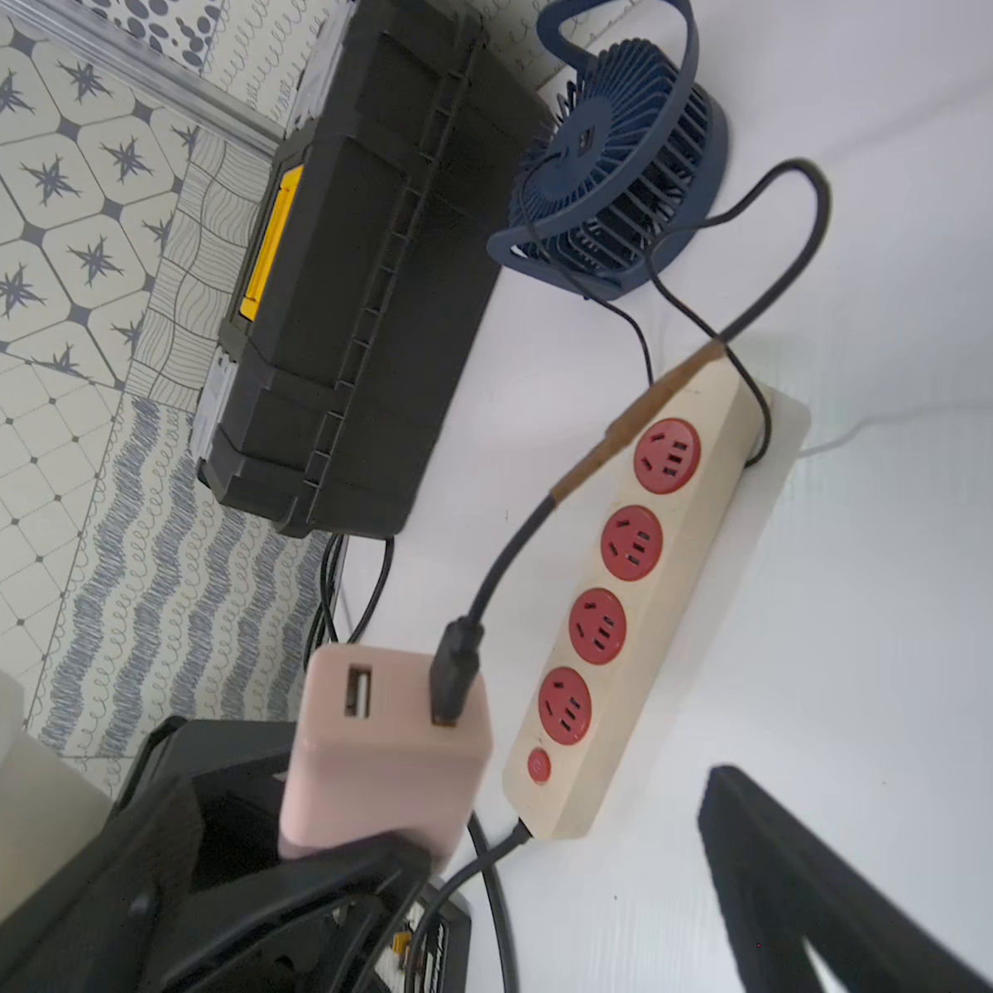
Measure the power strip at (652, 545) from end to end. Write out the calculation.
True size ~ 25.0 cm
Opposite edges: (533, 832), (729, 363)
Apparent size = sqrt((729 - 533)**2 + (832 - 363)**2) = 508 px
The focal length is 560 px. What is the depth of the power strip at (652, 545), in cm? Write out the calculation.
Distance = focal length * true size / apparent size = 560 * 25.0 / 508 = 27.6 cm
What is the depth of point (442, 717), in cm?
13.6
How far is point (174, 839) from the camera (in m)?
0.089
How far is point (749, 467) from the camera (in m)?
0.284
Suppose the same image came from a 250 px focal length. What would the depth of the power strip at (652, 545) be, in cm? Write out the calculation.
Distance = focal length * true size / apparent size = 250 * 25.0 / 508 = 12.3 cm
